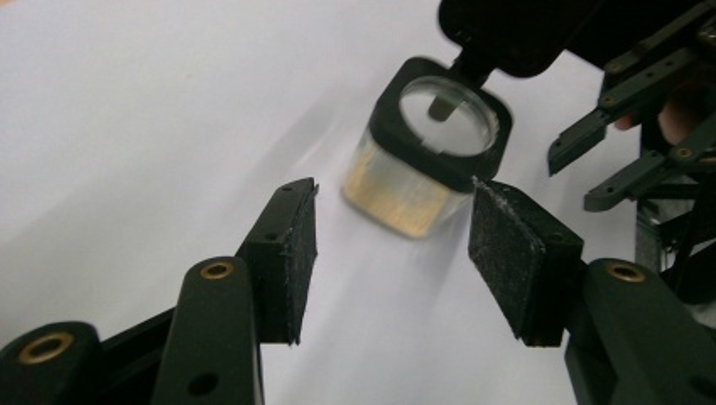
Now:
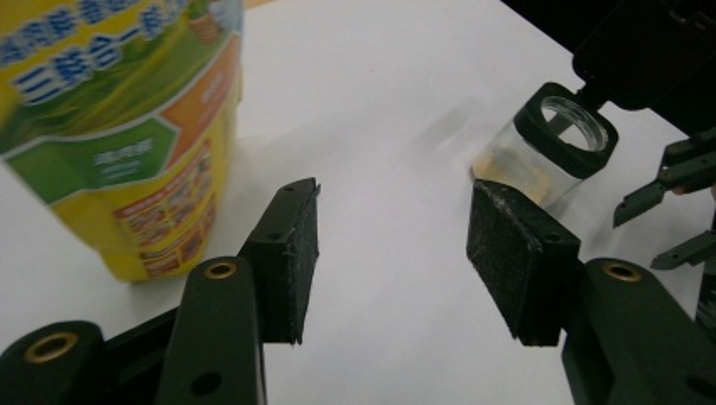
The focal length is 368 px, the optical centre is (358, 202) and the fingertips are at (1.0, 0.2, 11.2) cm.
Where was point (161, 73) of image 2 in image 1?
out of view
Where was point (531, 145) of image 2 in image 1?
[397, 160]
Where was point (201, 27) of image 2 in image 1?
out of view
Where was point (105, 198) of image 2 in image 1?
out of view
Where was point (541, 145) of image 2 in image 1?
[409, 159]
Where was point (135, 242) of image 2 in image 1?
out of view
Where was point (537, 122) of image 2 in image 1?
[396, 129]
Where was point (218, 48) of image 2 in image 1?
out of view
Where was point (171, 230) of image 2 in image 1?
out of view
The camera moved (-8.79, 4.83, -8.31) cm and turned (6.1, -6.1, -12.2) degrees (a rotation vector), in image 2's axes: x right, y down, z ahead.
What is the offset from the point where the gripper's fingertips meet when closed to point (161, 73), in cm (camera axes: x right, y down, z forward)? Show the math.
In image 1: out of view, so can't triangulate
Depth by eye ≈ 11.4 cm
Right of the camera = (x - centre x) × depth / focal length = (161 - 358) × 11.4 / 368 = -6.1 cm
Down from the camera = (y - centre y) × depth / focal length = (73 - 202) × 11.4 / 368 = -4.0 cm
From the fingertips = (right, down, depth) - fingertips = (-6.1, -4.0, 11.4) - (1.0, 0.2, 11.2) = (-7.1, -4.2, 0.2) cm
Between the fingers? no
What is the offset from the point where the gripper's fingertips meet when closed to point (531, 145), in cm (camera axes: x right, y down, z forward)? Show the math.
In image 1: (397, 160)
Lens distortion: small
With the camera's turn undone = (397, 160) rotated by (-6.1, 6.1, 12.2) degrees = (441, 212)
Disparity in x = 441 - 531 = -90 px
Pixels from centre = 441 - 358 = 83 px
Depth = (focal length × move right - pixels from centre × move ahead) / disparity = (368 × (-8.79) - 83 × (-8.31)) / (-90) = (-3234.72 - (-689.73)) / (-90) = -2544.99 / (-90) = 28.3 cm
Right of the camera = (x - centre x) × depth / focal length = (531 - 358) × 28.3 / 368 = 13.3 cm
Down from the camera = (y - centre y) × depth / focal length = (145 - 202) × 28.3 / 368 = -4.4 cm
From the fingertips = (right, down, depth) - fingertips = (13.3, -4.4, 28.3) - (1.0, 0.2, 11.2) = (12.3, -4.6, 17.1) cm
Between the fingers? no
